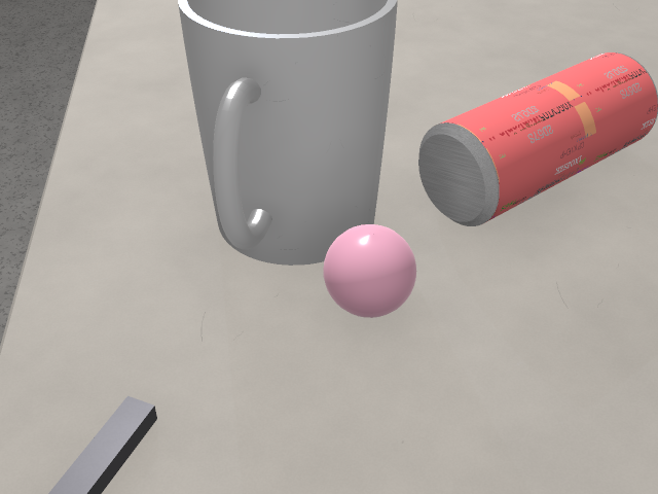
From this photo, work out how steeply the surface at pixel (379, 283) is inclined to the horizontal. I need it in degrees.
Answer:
65°.
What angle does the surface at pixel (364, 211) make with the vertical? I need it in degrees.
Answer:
4°.
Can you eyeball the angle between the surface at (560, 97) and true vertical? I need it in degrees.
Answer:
73°.
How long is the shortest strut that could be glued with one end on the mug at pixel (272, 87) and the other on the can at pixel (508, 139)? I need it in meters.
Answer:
0.021 m.
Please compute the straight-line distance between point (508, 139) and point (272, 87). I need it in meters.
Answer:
0.121 m.
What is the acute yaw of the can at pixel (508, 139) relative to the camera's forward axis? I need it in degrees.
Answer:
52°.
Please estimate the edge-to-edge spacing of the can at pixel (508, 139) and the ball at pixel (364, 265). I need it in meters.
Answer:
0.050 m.
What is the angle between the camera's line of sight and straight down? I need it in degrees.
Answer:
52°.
